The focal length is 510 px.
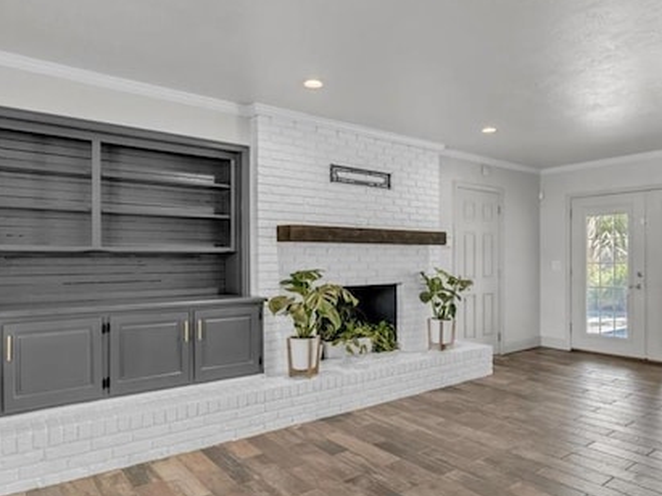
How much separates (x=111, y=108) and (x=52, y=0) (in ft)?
3.81

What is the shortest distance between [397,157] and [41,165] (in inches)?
126

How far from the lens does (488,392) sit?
480 cm

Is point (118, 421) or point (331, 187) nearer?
point (118, 421)

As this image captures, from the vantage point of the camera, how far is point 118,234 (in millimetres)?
4069

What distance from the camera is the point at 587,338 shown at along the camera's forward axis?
21.8ft

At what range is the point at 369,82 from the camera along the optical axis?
3.79 metres

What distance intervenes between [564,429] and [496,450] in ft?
2.43

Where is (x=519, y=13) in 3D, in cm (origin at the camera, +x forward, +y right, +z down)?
(269, 99, -122)

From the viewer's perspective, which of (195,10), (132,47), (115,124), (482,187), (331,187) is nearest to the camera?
(195,10)

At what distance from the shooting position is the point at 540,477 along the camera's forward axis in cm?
290

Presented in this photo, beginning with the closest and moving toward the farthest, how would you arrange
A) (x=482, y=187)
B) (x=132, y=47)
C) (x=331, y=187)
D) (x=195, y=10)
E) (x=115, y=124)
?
(x=195, y=10) < (x=132, y=47) < (x=115, y=124) < (x=331, y=187) < (x=482, y=187)

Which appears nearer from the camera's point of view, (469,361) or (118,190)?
(118,190)

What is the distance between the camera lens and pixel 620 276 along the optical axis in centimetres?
629

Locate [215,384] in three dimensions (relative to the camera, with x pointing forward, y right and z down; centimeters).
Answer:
(396, -89, 106)

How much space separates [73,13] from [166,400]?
243 centimetres

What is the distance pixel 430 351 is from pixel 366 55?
3.13 meters

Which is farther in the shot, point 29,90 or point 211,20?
point 29,90

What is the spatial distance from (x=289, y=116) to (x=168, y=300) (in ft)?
6.16

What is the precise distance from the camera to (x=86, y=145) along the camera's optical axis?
153 inches

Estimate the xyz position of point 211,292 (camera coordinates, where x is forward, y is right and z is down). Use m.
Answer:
(4.54, -1.04, 0.40)

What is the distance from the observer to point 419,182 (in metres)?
5.57

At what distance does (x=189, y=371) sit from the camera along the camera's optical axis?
3874mm
